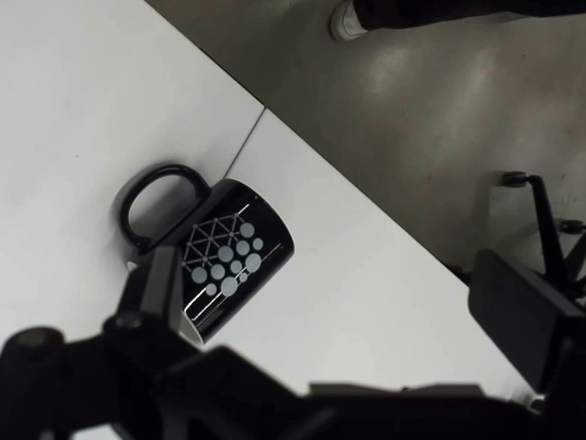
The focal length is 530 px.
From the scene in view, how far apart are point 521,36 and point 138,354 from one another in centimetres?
216.2

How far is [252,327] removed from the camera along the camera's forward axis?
48.0 cm

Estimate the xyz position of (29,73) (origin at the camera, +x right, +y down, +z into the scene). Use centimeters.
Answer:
(-18.1, -10.1, 34.8)

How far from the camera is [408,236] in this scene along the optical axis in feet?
1.92

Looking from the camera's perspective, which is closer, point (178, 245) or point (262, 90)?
point (178, 245)

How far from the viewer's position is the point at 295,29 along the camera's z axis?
135.8 centimetres

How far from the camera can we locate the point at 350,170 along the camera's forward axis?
1543 mm

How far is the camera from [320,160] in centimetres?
50.2

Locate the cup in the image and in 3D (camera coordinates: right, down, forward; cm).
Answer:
(236, 256), at (-3.9, 2.5, 36.4)

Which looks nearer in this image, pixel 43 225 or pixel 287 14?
pixel 43 225

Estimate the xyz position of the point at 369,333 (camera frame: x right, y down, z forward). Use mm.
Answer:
(77, 116, 567)

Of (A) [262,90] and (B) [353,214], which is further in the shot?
(A) [262,90]

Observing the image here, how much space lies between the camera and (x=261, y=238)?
1.219ft

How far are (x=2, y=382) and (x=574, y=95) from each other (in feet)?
8.16

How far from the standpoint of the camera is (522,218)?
209.7cm

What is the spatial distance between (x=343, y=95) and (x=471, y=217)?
2.341ft

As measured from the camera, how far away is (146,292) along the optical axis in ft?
0.42

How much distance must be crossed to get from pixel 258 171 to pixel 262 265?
11.8 centimetres
